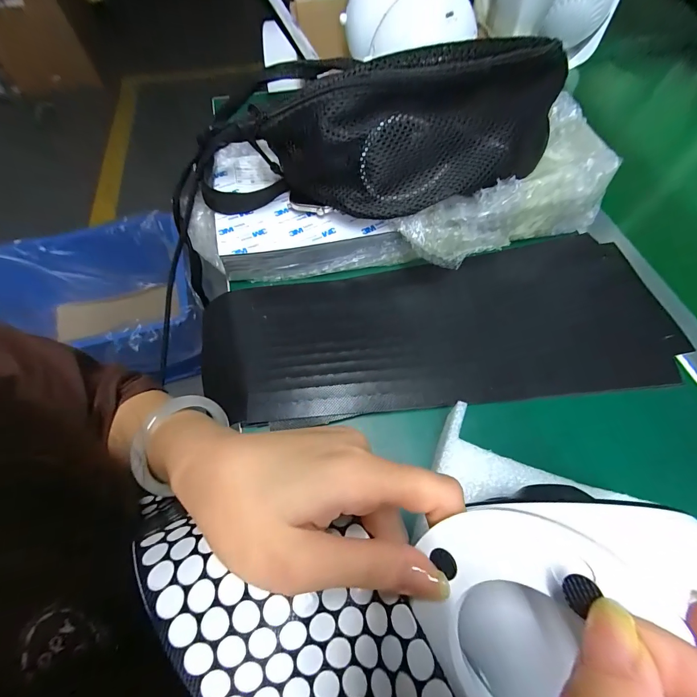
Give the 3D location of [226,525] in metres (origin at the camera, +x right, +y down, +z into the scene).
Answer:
(-0.043, 0.063, 0.119)

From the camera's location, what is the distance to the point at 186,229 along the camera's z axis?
0.330 m

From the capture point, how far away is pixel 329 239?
0.286 metres

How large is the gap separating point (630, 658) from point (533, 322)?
0.292m

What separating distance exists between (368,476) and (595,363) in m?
0.293

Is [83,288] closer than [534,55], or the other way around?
[534,55]

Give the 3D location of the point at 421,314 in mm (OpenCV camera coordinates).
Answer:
(74, -35, 341)

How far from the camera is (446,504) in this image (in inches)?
4.72

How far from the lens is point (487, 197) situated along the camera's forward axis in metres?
0.275

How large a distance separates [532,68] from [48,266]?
4.231ft

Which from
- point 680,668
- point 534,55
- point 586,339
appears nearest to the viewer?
point 680,668

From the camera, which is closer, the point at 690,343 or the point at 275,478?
the point at 275,478

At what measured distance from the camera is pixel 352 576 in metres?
0.114

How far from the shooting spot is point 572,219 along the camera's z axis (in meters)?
0.314

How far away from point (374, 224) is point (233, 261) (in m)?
0.123

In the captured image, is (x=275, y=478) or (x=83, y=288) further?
(x=83, y=288)

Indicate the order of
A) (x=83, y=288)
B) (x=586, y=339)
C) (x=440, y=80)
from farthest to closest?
(x=83, y=288)
(x=586, y=339)
(x=440, y=80)

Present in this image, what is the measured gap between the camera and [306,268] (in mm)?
304

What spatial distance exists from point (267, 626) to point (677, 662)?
0.118m

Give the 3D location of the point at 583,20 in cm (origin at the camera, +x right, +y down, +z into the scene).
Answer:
(31.8, -44.4, 45.5)

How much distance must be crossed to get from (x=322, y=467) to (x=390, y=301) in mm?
238

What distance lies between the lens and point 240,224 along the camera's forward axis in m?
0.288

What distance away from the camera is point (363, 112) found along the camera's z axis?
9.10 inches
